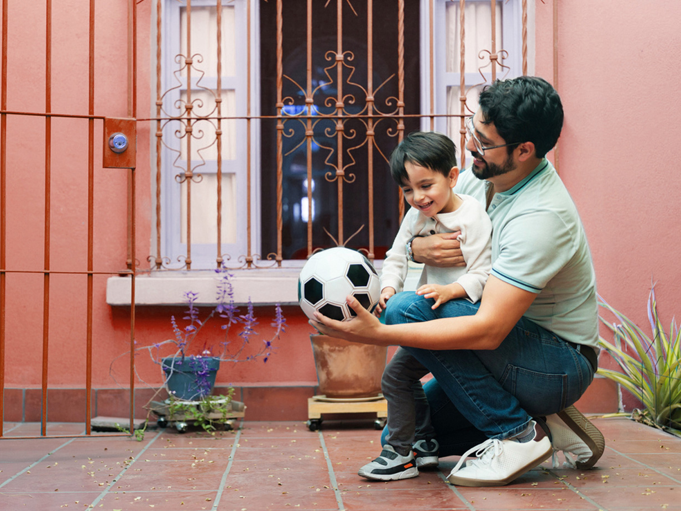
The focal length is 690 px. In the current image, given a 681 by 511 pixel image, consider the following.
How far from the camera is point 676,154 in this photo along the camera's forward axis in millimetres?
3499

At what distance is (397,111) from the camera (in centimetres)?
398

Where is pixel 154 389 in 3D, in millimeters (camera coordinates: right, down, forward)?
(-934, 670, 3437)

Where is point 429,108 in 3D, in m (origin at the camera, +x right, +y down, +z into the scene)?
(0.49, -0.81, 3.82)

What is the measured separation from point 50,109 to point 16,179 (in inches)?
24.3

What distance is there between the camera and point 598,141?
11.7 ft

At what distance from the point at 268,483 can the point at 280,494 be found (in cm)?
14

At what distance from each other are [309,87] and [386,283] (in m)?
1.57

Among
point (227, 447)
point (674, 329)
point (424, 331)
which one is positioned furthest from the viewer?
point (674, 329)

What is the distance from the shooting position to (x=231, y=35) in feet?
12.4

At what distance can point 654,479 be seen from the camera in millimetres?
2325

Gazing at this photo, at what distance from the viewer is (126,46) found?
3.49 metres

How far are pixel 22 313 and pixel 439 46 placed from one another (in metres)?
2.62

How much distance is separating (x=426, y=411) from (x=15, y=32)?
9.11 feet

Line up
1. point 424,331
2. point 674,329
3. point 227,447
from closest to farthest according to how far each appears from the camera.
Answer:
point 424,331, point 227,447, point 674,329

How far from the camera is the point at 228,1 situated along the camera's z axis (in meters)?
3.76

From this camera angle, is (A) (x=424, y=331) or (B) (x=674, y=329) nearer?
(A) (x=424, y=331)

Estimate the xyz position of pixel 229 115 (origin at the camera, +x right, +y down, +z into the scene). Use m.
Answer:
(-0.61, -0.77, 3.78)

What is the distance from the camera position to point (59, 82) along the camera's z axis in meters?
3.46

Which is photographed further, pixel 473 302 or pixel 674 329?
pixel 674 329

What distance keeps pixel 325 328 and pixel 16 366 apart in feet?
7.04

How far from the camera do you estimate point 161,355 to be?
3471 millimetres
